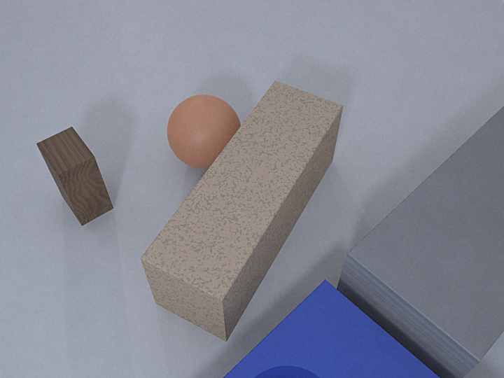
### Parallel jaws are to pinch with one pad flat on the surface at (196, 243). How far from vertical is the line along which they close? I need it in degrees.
0

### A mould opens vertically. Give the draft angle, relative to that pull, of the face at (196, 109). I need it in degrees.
80

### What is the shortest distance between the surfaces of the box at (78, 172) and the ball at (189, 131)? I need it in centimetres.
6

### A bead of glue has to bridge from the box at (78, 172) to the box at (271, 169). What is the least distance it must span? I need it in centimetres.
7

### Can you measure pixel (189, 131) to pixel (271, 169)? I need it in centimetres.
7

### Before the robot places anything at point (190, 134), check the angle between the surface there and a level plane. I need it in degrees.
49

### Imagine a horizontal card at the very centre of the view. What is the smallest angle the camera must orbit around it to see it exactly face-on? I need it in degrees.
37

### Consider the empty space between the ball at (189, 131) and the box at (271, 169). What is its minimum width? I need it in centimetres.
1

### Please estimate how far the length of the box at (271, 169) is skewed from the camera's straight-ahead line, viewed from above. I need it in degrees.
28

